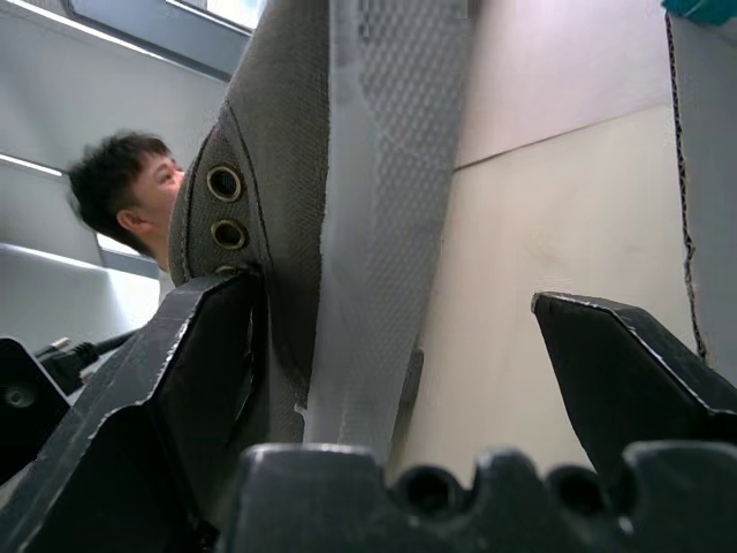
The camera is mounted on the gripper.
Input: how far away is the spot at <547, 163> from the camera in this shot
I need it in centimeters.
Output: Roughly 29.2 cm.
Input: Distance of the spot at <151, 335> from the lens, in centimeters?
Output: Roughly 6.5 cm.
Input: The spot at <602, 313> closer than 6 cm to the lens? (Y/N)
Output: N.
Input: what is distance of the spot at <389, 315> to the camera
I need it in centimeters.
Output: Roughly 7.9 cm.
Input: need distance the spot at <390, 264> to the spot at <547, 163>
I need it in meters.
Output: Roughly 0.257 m.
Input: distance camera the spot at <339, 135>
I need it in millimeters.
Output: Roughly 68 mm.
